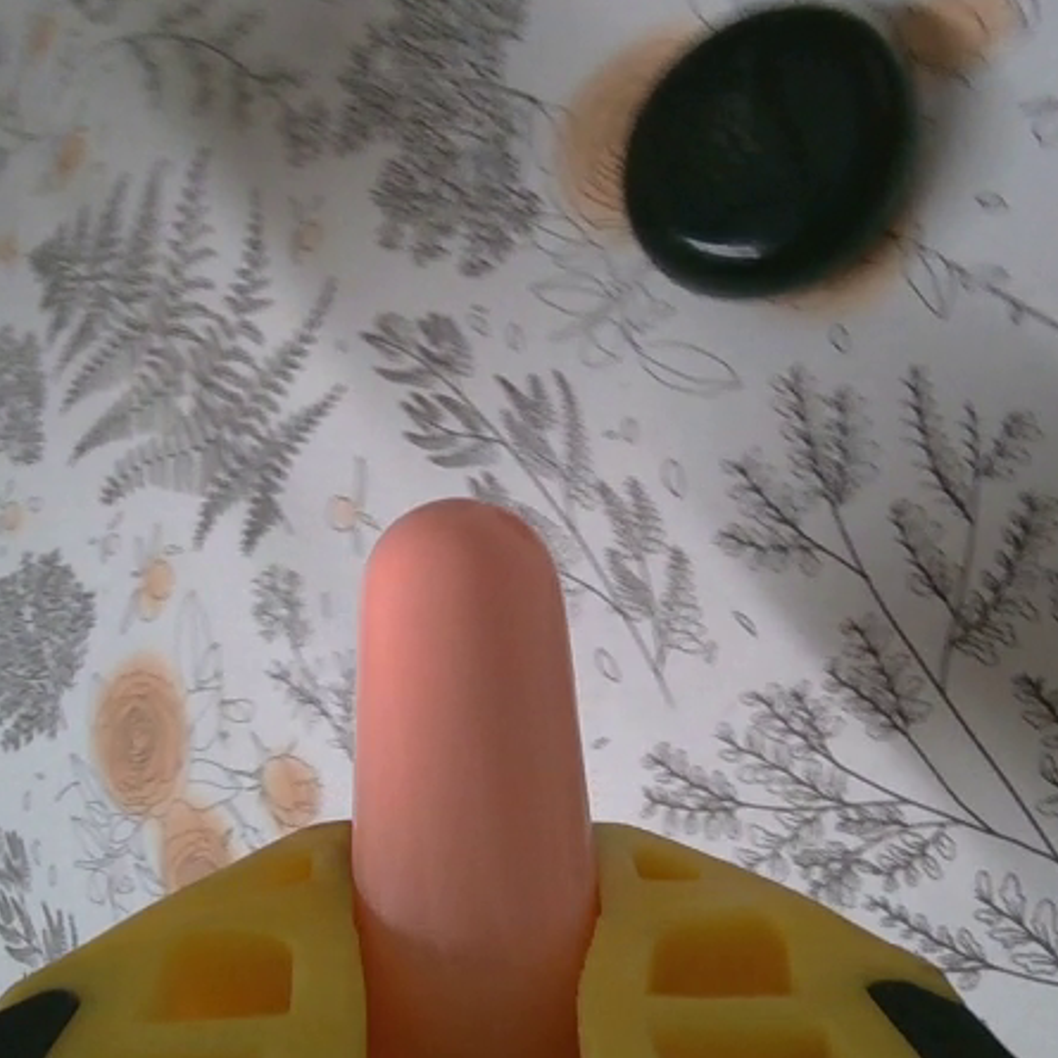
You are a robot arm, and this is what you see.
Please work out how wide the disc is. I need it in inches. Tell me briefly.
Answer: I'd estimate 1.9 in.
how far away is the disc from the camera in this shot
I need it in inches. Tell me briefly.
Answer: 5.8 in.
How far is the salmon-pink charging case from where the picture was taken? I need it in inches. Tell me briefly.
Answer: Its depth is about 3.1 in.
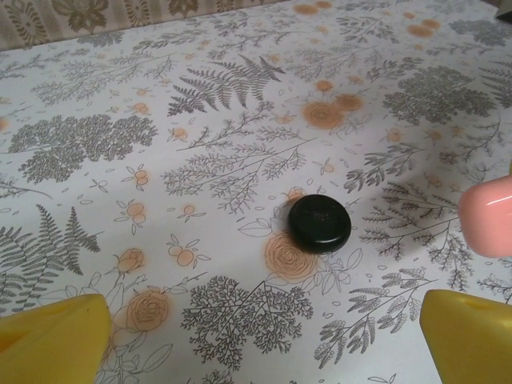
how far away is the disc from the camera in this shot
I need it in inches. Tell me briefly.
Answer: 9.1 in.
